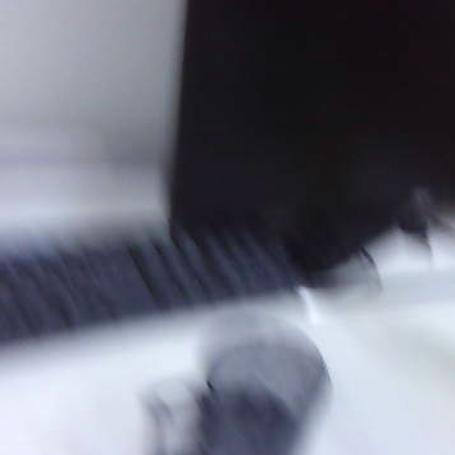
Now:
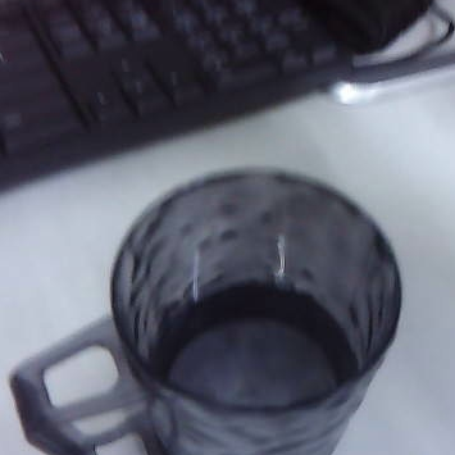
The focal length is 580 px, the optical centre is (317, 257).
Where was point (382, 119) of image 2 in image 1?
[330, 312]
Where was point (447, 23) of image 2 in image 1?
[372, 260]
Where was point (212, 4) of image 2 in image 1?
[232, 240]
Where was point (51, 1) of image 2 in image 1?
[138, 233]
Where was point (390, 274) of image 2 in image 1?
[328, 367]
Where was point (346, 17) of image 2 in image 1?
[311, 253]
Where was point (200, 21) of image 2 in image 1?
[225, 249]
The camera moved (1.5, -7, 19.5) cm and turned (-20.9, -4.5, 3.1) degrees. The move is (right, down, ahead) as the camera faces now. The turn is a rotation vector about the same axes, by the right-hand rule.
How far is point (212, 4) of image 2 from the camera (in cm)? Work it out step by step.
In image 1: (232, 240)
Lens distortion: small
Corrected for the turn = (232, 240) rotated by (20.9, 4.5, -3.1) degrees = (267, 21)
Shift in x = 267 - 212 = 55 px
Pixels from centre = 267 - 317 = -50 px
Depth = (focal length * move right - pixels from centre * move ahead) / shift = (580 * 1.5 - (-50) * 19.5) / 55 = (870 - (-975)) / 55 = 1845 / 55 = 33.5 cm
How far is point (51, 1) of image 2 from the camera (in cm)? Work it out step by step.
In image 1: (138, 233)
Lens distortion: small
Corrected for the turn = (138, 233) rotated by (20.9, 4.5, -3.1) degrees = (168, 20)
Shift in x = 168 - 51 = 117 px
Pixels from centre = 168 - 317 = -149 px
Depth = (focal length * move right - pixels from centre * move ahead) / shift = (580 * 1.5 - (-149) * 19.5) / 117 = (870 - (-2905.5)) / 117 = 3775.5 / 117 = 32.3 cm
